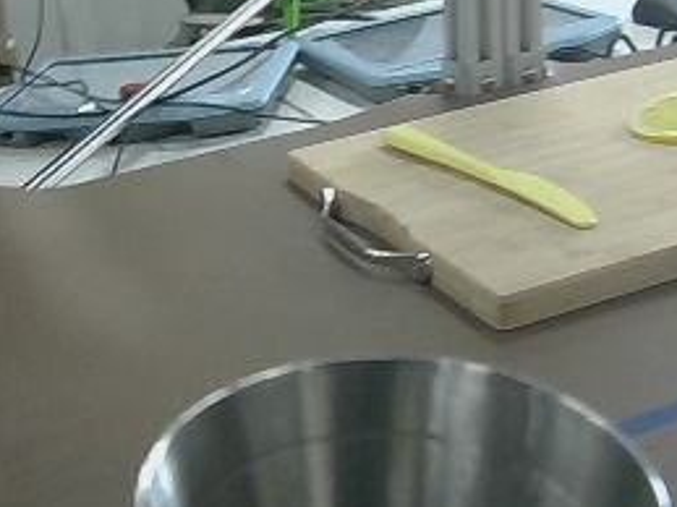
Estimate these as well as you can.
Could you work out the distance between the point at (359, 139) and the point at (173, 142)? Report lengths in cm.
44.4
Could you work out the distance between the point at (356, 380) and the point at (612, 359)? Report lengths in cm.
29.5
Could you work out the distance between the point at (105, 74) and the point at (105, 165)? Report lengths in cm.
23.3
